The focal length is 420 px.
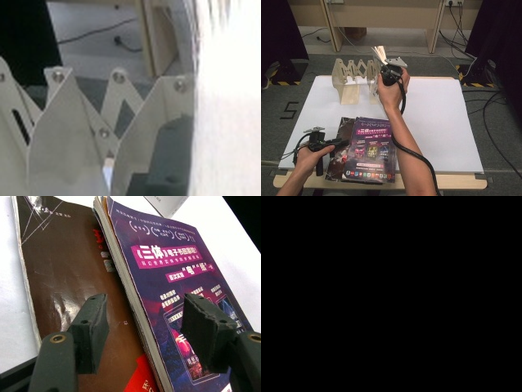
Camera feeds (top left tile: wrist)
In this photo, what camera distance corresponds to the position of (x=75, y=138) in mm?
319

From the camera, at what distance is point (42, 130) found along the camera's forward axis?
0.275 meters

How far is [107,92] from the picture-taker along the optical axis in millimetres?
323

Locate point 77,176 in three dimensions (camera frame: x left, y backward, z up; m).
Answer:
(0.039, -0.320, -0.059)

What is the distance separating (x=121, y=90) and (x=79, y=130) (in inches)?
1.80

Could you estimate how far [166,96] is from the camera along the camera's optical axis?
289mm

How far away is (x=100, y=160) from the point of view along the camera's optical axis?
1.186ft

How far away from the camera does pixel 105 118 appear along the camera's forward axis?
34.1 cm

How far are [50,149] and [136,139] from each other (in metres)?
0.062

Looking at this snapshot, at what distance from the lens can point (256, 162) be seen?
0.253ft

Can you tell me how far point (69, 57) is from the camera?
6.941 ft

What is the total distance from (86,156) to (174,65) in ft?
5.268

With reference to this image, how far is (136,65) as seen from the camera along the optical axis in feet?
6.425

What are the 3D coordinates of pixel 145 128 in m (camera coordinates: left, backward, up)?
(-0.011, -0.268, -0.020)

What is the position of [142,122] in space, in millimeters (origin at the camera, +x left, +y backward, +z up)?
(-8, -262, -16)
